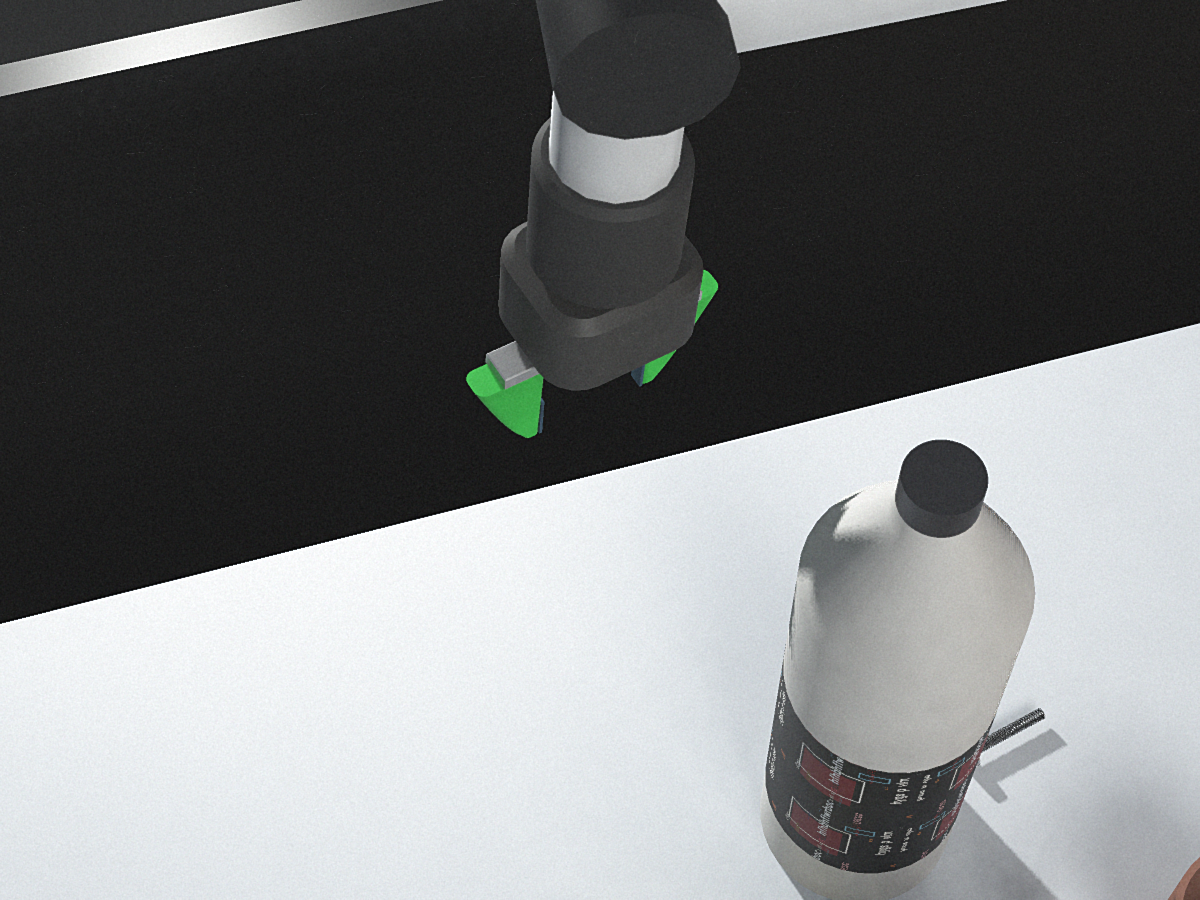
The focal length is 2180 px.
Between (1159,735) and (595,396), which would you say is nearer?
(1159,735)

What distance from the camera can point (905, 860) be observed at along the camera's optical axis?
94.8 centimetres

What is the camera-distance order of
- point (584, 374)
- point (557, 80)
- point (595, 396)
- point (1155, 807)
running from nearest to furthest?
1. point (557, 80)
2. point (584, 374)
3. point (1155, 807)
4. point (595, 396)

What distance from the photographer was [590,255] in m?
0.735

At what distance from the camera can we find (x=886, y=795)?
2.875ft

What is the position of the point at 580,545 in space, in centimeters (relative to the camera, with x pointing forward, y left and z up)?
(108.3, 1.0, -4.7)

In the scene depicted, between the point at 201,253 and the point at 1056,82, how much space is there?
1.710 ft

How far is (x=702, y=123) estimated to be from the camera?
4.127 feet

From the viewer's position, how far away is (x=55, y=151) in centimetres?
112.4

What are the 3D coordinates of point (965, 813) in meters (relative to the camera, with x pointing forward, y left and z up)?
(1.011, -0.169, -0.168)

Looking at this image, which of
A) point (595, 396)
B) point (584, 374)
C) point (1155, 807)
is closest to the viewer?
point (584, 374)

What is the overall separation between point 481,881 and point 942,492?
1.168 ft

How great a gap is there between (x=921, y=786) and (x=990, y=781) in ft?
0.522

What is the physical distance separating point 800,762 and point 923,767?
2.37 inches

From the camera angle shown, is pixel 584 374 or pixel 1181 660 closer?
pixel 584 374

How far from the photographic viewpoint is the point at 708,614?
106.3 centimetres

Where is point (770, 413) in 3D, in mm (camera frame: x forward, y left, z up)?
(1567, -122, 26)

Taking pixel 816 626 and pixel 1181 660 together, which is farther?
pixel 1181 660

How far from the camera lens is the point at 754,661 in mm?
1051

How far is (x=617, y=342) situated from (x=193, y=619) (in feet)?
1.231

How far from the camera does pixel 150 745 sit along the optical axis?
1.029 metres

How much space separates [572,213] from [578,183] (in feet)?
0.034

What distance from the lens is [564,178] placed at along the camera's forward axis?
721 millimetres
